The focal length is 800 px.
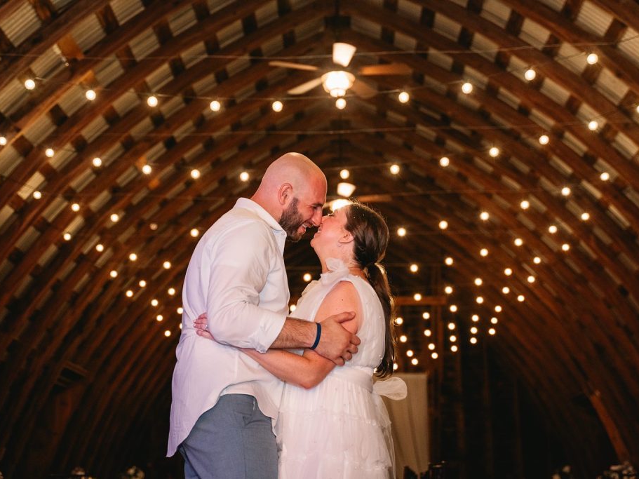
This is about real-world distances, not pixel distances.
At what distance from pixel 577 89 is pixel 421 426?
498 cm

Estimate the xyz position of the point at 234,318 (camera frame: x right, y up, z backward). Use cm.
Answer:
(-25, -23, -237)

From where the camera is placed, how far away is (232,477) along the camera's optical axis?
228 centimetres

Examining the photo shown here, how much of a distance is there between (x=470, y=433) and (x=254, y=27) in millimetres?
12996

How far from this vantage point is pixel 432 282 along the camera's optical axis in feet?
67.0

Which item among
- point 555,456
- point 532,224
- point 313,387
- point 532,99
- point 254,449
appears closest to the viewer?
point 254,449

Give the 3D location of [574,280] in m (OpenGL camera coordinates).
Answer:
(4.43, -0.72, -13.97)

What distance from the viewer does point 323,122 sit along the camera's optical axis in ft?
50.3

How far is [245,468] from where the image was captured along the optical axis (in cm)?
230

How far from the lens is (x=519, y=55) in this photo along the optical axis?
32.8 ft

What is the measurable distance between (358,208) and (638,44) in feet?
22.6

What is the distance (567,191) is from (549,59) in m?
2.69

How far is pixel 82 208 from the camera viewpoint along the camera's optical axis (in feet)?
40.4

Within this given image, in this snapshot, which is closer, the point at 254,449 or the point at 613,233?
the point at 254,449

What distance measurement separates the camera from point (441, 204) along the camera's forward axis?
56.5 feet

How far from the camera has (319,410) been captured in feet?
9.44

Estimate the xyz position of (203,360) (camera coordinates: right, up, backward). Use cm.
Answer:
(-36, -37, -246)

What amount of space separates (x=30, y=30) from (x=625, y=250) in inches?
345

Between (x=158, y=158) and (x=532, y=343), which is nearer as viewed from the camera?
(x=158, y=158)

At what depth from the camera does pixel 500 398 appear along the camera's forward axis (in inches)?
817

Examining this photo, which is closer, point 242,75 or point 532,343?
point 242,75

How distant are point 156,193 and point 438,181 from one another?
5.40 metres

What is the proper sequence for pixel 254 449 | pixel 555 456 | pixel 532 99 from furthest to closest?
pixel 555 456 > pixel 532 99 > pixel 254 449
